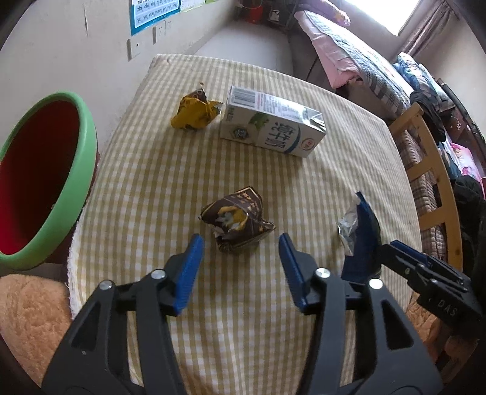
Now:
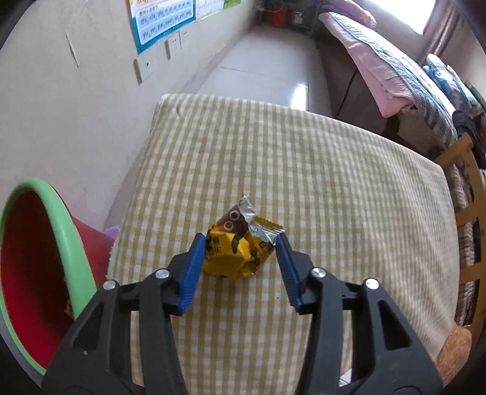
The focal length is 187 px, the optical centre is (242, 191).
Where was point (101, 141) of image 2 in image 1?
[94, 102]
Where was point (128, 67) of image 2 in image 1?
[123, 44]
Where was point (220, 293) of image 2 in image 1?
[184, 138]
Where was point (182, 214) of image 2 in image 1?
[166, 102]
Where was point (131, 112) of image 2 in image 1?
[119, 82]
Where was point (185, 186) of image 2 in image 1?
[169, 91]
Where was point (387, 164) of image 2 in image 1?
[315, 97]
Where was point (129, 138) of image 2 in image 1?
[115, 105]
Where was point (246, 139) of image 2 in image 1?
[209, 73]
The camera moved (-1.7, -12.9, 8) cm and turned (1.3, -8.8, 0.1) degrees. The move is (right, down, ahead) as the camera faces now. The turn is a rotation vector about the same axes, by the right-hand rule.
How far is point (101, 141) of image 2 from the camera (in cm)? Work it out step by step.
Same point in image 1: (94, 102)
Lens distortion: too large to triangulate
Depth by eye ≈ 36.8 cm
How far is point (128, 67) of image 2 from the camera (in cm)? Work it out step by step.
Same point in image 1: (123, 44)
Lens distortion: too large to triangulate
Depth by eye ≈ 35.0 cm
